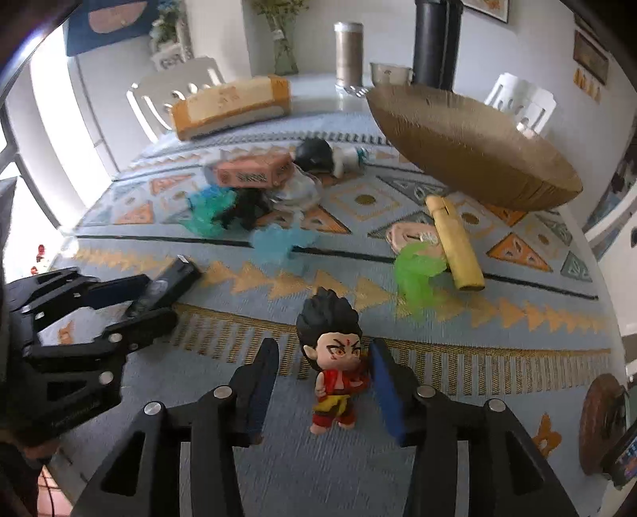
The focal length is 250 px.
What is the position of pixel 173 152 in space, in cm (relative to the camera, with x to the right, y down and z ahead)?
(-24.2, -21.4, 30.9)

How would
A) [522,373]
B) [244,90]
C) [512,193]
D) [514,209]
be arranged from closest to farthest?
[522,373] → [512,193] → [514,209] → [244,90]

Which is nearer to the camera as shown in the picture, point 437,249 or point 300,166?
point 437,249

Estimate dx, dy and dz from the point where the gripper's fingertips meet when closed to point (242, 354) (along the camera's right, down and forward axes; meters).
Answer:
(-0.046, 0.005, 0.003)

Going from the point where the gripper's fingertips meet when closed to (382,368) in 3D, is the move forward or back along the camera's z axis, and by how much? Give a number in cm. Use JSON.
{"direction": "back", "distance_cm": 3.7}

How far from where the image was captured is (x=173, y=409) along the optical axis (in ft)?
0.212

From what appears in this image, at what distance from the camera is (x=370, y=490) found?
8.7 centimetres

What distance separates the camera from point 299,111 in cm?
35.6

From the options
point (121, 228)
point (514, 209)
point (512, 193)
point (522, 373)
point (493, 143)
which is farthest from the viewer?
point (493, 143)

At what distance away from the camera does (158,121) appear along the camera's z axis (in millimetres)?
475

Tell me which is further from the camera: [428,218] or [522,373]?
[428,218]

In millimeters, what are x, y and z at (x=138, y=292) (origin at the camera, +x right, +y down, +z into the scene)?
(-136, 8, 146)

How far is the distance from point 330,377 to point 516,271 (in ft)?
0.569

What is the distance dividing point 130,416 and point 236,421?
11.5 centimetres

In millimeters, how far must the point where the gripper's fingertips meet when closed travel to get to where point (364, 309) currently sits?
36

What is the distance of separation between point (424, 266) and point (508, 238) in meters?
0.131

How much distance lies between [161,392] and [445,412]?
0.150 m

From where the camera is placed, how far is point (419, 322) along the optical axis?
0.138m

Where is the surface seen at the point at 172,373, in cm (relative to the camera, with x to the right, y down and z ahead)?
(-9.2, 5.7, 12.4)

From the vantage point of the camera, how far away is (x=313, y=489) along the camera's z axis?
0.089m

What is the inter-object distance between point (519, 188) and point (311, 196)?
0.546 feet

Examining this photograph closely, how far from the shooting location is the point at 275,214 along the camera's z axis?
19.5 cm

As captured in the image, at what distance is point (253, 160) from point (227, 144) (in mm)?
169

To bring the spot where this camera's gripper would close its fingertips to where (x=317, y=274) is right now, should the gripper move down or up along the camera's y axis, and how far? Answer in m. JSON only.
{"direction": "up", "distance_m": 0.041}

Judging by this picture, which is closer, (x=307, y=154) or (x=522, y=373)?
(x=522, y=373)

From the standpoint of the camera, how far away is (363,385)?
10.6 centimetres

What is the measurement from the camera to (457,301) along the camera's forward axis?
0.144 metres
